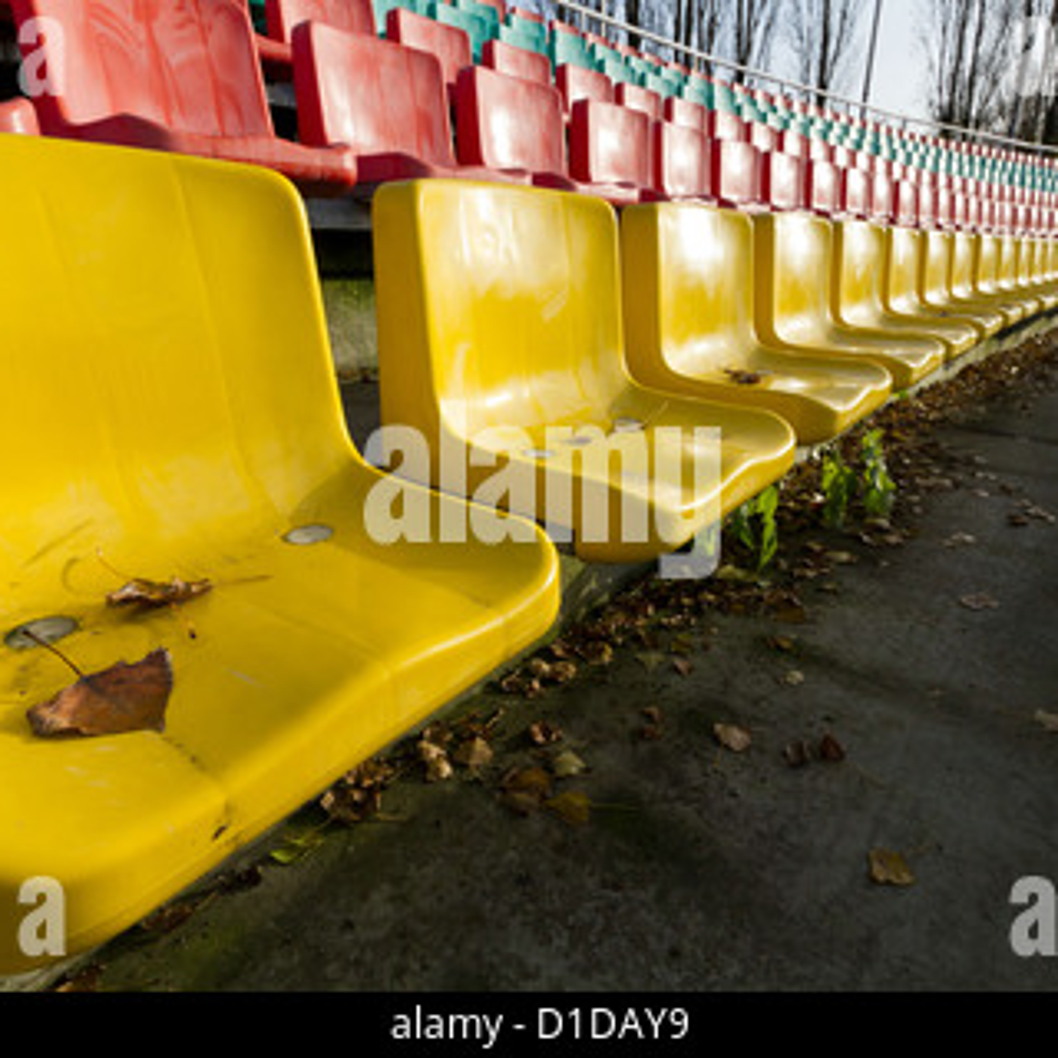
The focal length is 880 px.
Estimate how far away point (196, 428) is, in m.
0.841
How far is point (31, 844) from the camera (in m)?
0.500
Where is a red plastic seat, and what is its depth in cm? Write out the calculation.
Pixel: (375, 107)
Opposite edges: (292, 41), (524, 180)
Span in pixels = sqrt((524 - 292)^2 + (180 - 41)^2) = 270 px
Physical span: about 53.7 cm
Distance from the camera = focal length * physical span / span in pixels = 880 * 53.7 / 270 = 175.0 cm
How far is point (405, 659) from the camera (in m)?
0.644
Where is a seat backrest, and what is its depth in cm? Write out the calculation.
Pixel: (497, 305)
Opposite edges: (375, 203), (613, 398)
Span in pixels = sqrt((613 - 375)^2 + (398 - 203)^2) = 308 px
Physical span: about 37.7 cm
Distance from the camera = focal length * physical span / span in pixels = 880 * 37.7 / 308 = 107.7 cm
